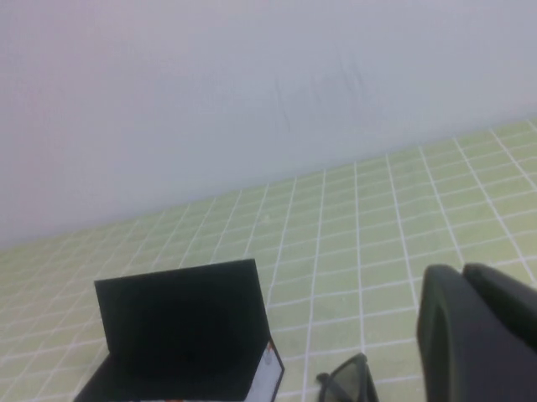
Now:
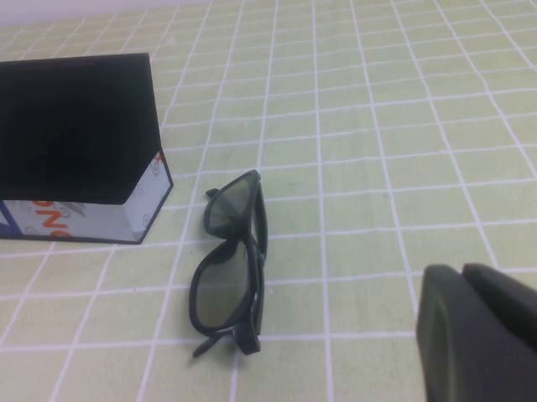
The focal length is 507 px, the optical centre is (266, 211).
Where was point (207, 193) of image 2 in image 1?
[318, 377]
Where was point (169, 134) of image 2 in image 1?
[273, 314]
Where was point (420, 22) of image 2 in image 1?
[497, 177]
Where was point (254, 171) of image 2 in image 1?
[360, 354]
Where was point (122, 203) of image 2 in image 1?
[243, 399]
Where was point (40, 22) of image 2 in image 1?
[153, 211]
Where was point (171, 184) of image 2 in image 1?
[282, 369]
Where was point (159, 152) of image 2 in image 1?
[269, 342]
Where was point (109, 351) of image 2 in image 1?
out of view
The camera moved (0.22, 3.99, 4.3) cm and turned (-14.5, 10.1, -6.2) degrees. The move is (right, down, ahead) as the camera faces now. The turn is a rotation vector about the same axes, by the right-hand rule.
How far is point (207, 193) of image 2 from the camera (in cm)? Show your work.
Match in image 1: (318, 377)
Lens distortion: small
Corrected for the turn = (318, 377) rotated by (14.5, -10.1, 6.2) degrees = (217, 243)
Parallax in y = 243 - 193 = 50 px
Pixels from centre = 243 - 211 = 32 px
Depth = (focal length × move down - pixels from centre × move ahead) / parallax = (507 × 3.99 - 32 × 4.3) / 50 = (2022.93 - 137.6) / 50 = 1885.33 / 50 = 37.7 cm
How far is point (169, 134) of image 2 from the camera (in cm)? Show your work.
Match in image 1: (273, 314)
Lens distortion: small
Corrected for the turn = (273, 314) rotated by (14.5, -10.1, 6.2) degrees = (179, 180)
Parallax in y = 180 - 134 = 46 px
Pixels from centre = 180 - 211 = -31 px
Depth = (focal length × move down - pixels from centre × move ahead) / parallax = (507 × 3.99 - (-31) × 4.3) / 46 = (2022.93 - (-133.3)) / 46 = 2156.23 / 46 = 46.9 cm
